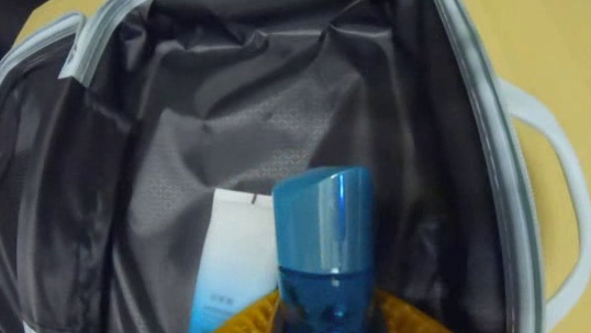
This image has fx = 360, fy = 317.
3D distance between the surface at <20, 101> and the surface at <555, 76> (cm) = 53.1
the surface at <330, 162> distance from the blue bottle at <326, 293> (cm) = 13.0
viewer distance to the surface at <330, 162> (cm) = 22.8
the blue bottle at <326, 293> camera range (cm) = 10.9
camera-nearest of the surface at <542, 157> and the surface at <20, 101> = surface at <542, 157>
